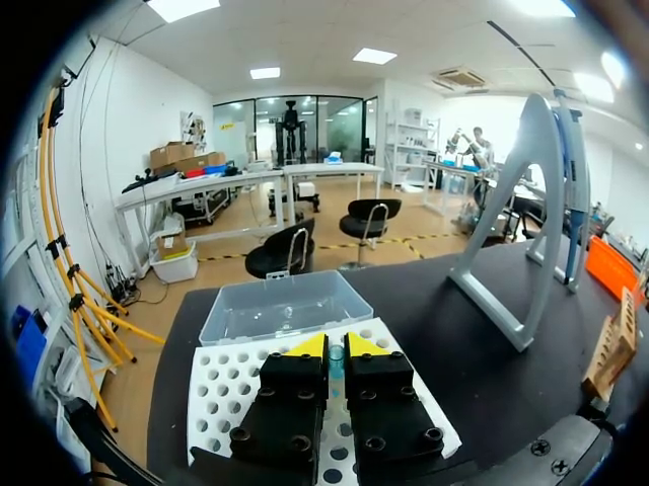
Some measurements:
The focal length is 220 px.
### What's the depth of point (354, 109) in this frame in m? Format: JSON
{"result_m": 4.799}

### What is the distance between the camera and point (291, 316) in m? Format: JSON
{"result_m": 0.213}

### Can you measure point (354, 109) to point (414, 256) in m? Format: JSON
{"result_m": 4.857}

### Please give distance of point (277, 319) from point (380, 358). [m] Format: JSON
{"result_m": 0.149}

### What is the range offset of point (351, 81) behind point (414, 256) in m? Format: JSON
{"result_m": 2.027}

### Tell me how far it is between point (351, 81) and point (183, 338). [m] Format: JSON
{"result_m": 5.618}

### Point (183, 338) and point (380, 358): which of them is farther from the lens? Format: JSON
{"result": "point (183, 338)"}

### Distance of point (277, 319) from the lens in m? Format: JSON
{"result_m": 0.208}

